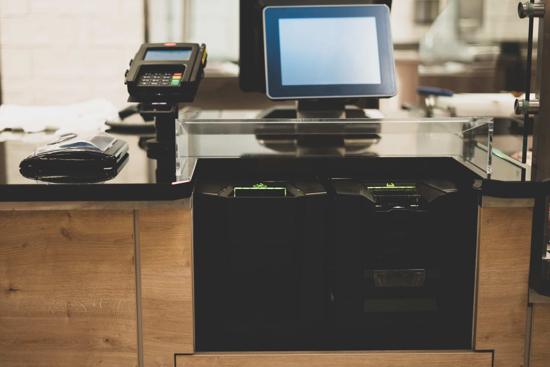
### What is the longest dimension of the blue monitor bezel (m)?
Around 0.27 m.

### Which one's nearer, the monitor screen at (328, 52) or the black plastic housing at (260, 266)?
The black plastic housing.

### Give me the width of the black plastic housing at (260, 266), please. Use m.
Around 0.25 m.

### Next: overall length of the monitor stand. Use m.
Around 0.26 m.

